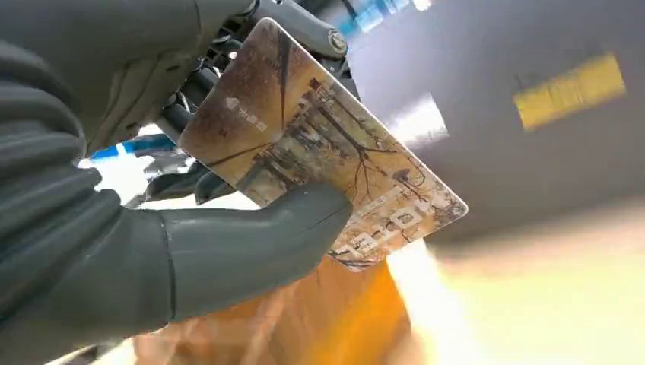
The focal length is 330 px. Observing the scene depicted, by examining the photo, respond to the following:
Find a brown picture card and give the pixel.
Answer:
[319, 145]

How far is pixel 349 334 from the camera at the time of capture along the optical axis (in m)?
0.198
